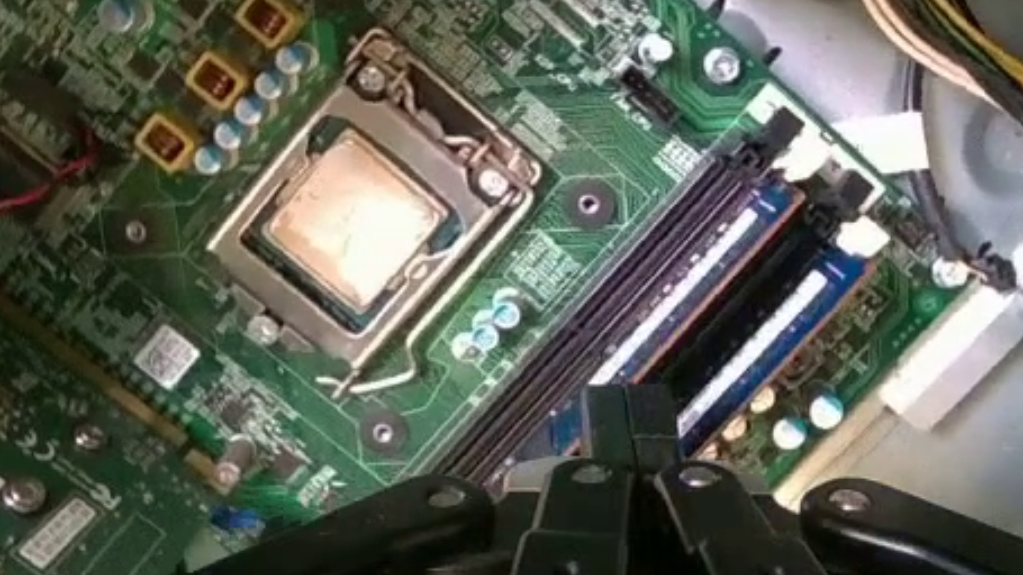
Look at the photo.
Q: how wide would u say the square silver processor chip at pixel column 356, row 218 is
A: 3.1 cm
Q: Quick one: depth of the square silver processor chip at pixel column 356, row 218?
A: 20.1 cm
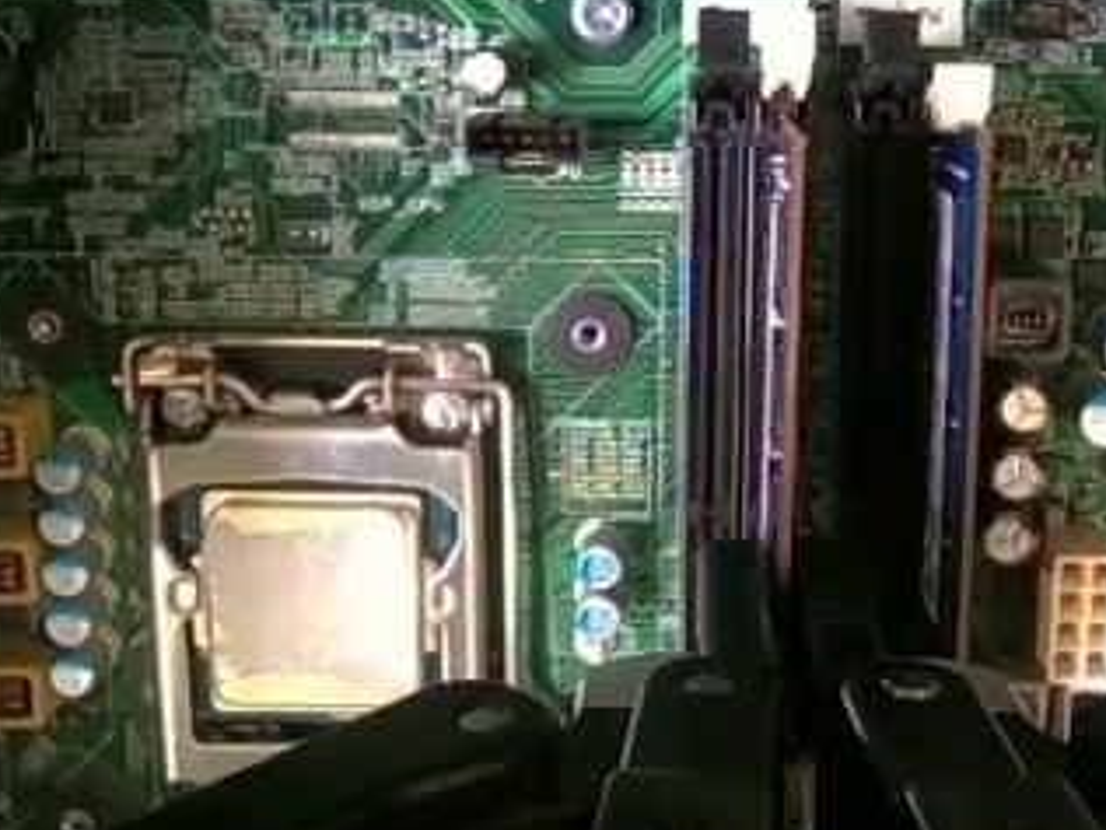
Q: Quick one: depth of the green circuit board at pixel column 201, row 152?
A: 18.6 cm
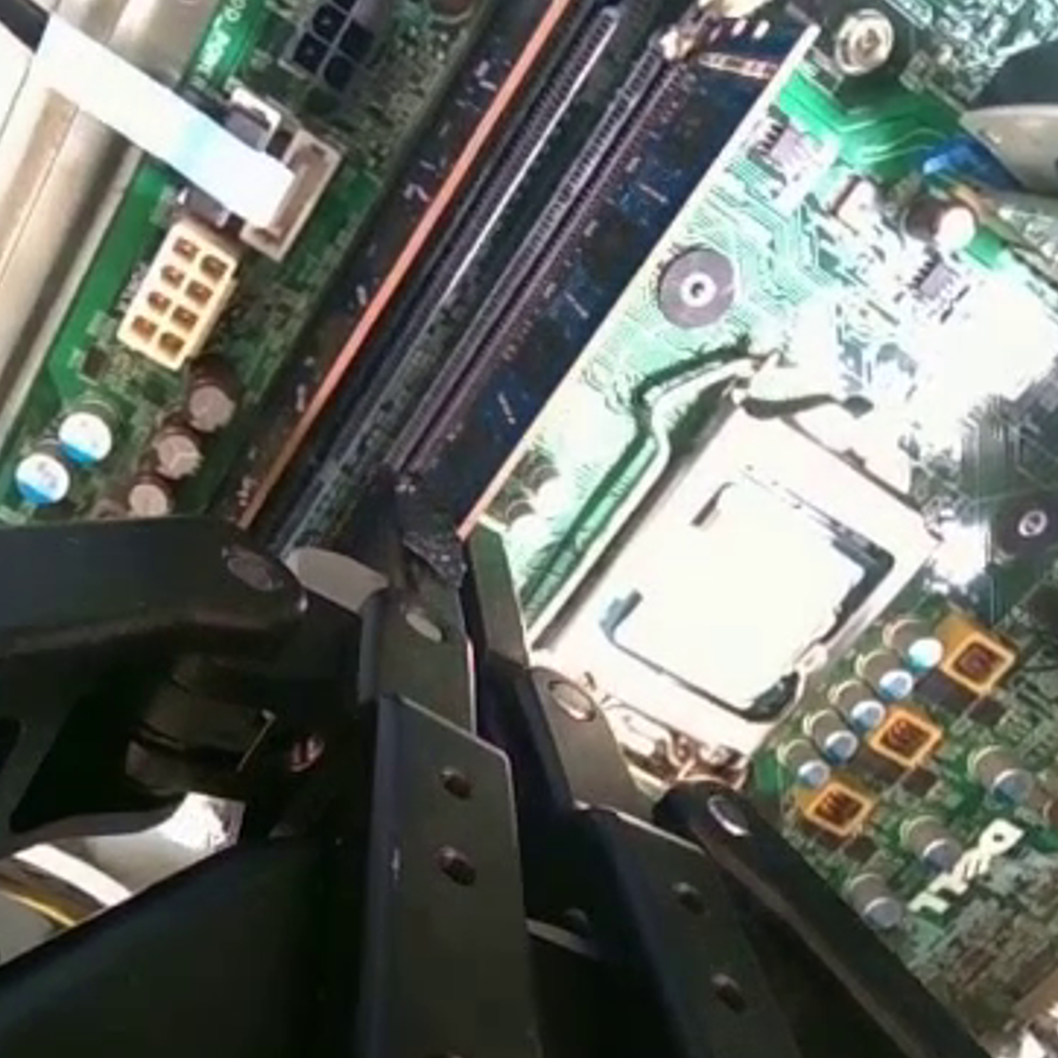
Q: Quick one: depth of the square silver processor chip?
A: 19.4 cm
